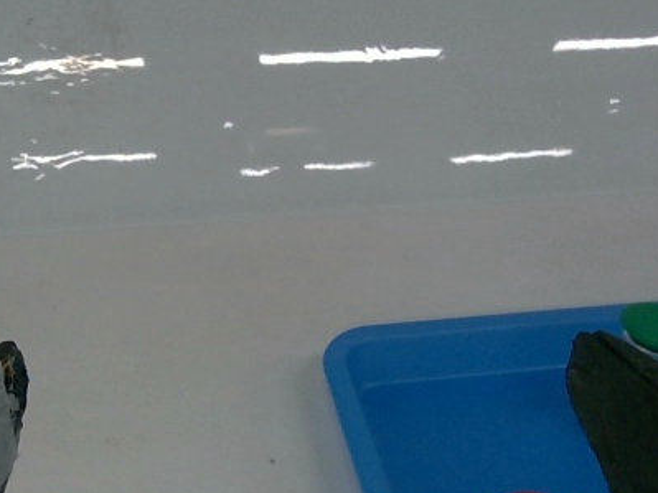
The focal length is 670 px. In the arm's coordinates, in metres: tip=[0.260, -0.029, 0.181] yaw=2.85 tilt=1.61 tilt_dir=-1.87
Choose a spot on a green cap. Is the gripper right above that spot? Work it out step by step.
Green cap: at (657, 327)
Where the gripper would land: below the image
Offset right in the image ≈ 0.211 m
Offset up in the image ≈ 0.203 m
Image right, in the arm's axes = (cos(yaw), sin(yaw)) = (cos(2.85), sin(2.85)) = (-0.958, 0.287)
Image up, in the arm's axes = (-sin(yaw), cos(yaw)) = (-0.287, -0.958)
Move = offset right × image right + offset up × image up = 0.211 × (-0.958, 0.287) + 0.203 × (-0.287, -0.958) = (-0.260, -0.134) m
Target = tip + move = (0.260, -0.029) + (-0.260, -0.134) = (0.000, -0.163) m
Length of the move = √((-0.260)² + (-0.134)²) = 0.292 m
Lined up (within 0.02 m)? 0.292 ≥ 0.02, so no
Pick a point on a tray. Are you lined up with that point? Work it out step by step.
Tray: at (455, 414)
Where the gripper would land: below the image
Offset right in the image ≈ 0.118 m
Offset up in the image ≈ 0.213 m
Image right, in the arm's axes = (cos(yaw), sin(yaw)) = (cos(2.85), sin(2.85)) = (-0.958, 0.287)
Image up, in the arm's axes = (-sin(yaw), cos(yaw)) = (-0.287, -0.958)
Move = offset right × image right + offset up × image up = 0.118 × (-0.958, 0.287) + 0.213 × (-0.287, -0.958) = (-0.174, -0.170) m
Target = tip + move = (0.260, -0.029) + (-0.174, -0.170) = (0.086, -0.199) m
Length of the move = √((-0.174)² + (-0.170)²) = 0.243 m
Lined up (within 0.02 m)? 0.243 ≥ 0.02, so no
